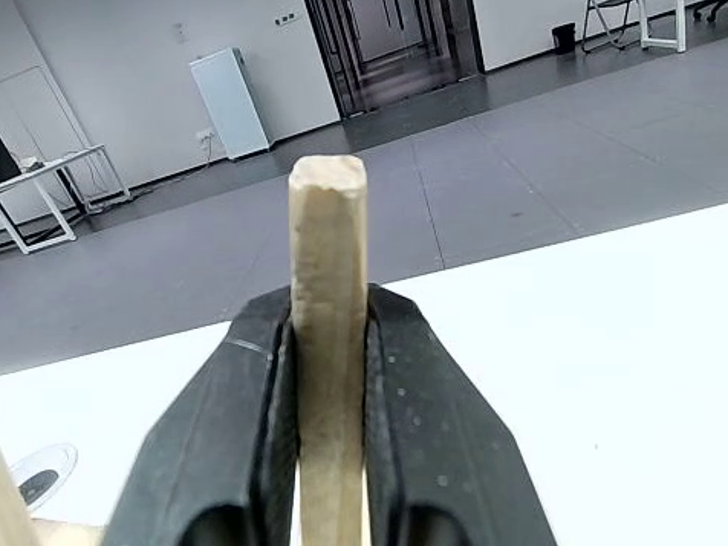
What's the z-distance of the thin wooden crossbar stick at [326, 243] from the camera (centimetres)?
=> roughly 7 cm
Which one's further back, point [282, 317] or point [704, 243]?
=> point [704, 243]
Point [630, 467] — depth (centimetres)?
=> roughly 20 cm
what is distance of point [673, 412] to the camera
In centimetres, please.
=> roughly 22 cm
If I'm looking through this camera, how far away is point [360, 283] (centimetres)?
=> roughly 7 cm
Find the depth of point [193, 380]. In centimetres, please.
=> roughly 6 cm
